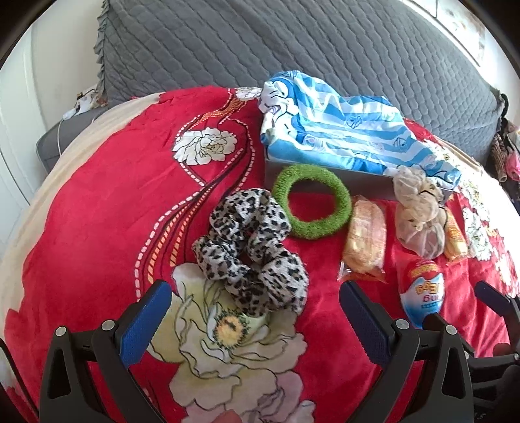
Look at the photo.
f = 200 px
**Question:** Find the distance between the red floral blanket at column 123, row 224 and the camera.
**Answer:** 16.4 cm

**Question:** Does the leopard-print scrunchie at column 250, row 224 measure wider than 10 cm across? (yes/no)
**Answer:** no

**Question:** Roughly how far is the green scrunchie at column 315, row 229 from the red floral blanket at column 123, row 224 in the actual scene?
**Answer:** 18.3 cm

